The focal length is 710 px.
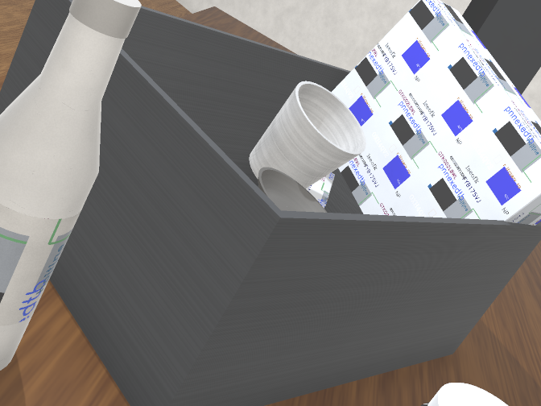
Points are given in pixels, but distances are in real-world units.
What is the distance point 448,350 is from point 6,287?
1.563 feet

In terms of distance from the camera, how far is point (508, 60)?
86.90 inches

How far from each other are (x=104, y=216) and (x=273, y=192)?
16.5 cm

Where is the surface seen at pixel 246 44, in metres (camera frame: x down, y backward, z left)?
(-0.156, -0.700, 0.023)

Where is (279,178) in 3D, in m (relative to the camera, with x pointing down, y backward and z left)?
(-0.021, -0.605, -0.008)

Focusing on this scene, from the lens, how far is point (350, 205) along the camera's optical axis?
824 millimetres

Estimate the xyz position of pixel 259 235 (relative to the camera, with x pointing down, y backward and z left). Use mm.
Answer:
(18, -385, 6)

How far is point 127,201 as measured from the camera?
0.46m

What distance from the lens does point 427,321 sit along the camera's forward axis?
62.3 cm

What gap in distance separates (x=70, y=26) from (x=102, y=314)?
208 mm

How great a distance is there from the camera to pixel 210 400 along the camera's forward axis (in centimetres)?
45.9

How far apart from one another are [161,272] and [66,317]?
3.93 inches

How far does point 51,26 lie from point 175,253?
0.713 ft

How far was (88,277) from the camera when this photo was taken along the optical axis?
48.8cm

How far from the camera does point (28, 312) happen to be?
41.0 cm

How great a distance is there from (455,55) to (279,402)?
0.35 meters

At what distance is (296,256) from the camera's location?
1.349ft

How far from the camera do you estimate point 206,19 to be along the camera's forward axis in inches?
58.87
